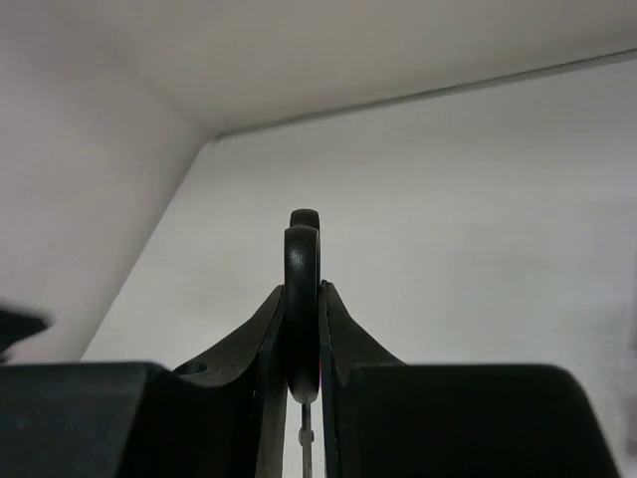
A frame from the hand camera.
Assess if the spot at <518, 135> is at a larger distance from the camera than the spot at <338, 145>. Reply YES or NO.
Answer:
NO.
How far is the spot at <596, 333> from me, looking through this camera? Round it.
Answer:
Maybe 30 centimeters.
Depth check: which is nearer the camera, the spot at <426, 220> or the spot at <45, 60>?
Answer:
That would be the spot at <426, 220>.
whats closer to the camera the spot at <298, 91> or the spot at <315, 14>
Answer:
The nearer one is the spot at <315, 14>.
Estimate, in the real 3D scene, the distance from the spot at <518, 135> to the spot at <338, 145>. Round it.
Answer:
They're about 26 centimeters apart.
